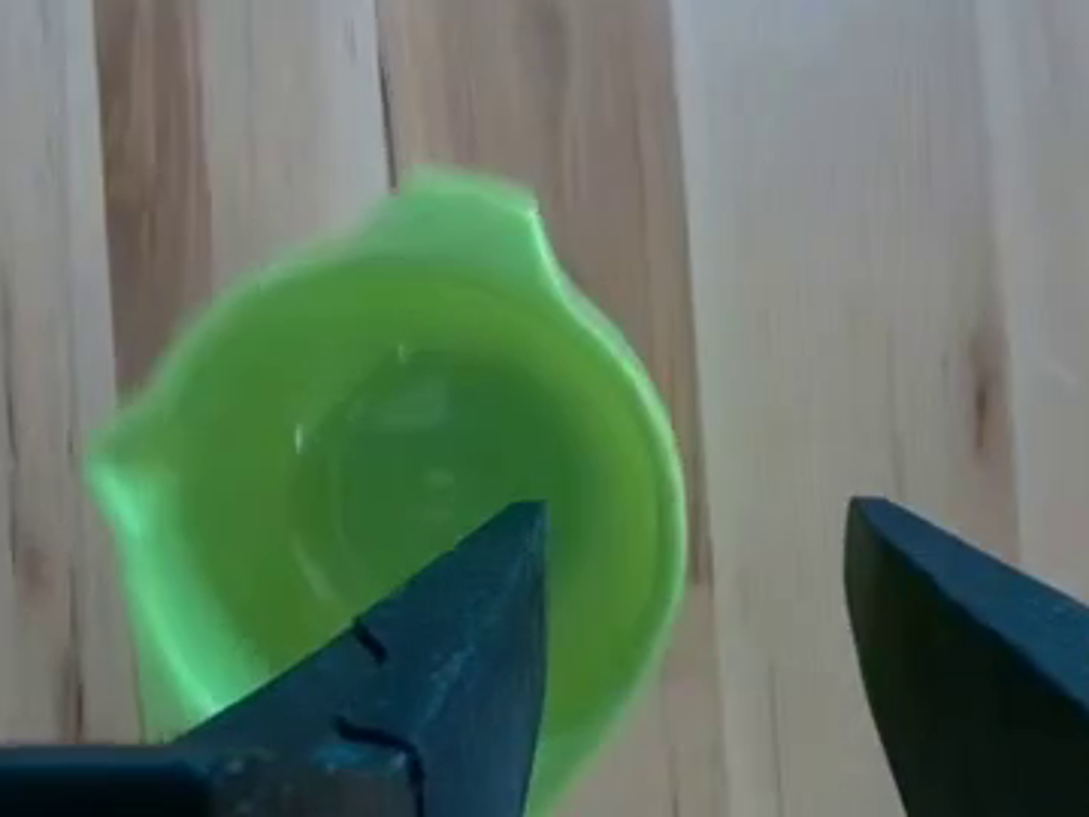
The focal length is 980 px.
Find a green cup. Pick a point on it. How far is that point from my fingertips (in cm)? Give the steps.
Where the fingertips would meet: at (711, 539), depth ≈ 10.9 cm
Green cup: at (400, 388), depth ≈ 13.5 cm
Ahead = object depth - fingertip depth = 13.5 - 10.9 = 2.6 cm
Right of the fingertips ≈ -4.0 cm
Down from the fingertips ≈ -1.6 cm
Distance = √(ahead² + right² + down²) = √(2.6² + (-4.0)² + (-1.6)²) = 5.0 cm
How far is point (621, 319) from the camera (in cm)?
14.4
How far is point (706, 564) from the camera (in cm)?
14.2
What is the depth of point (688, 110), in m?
0.143
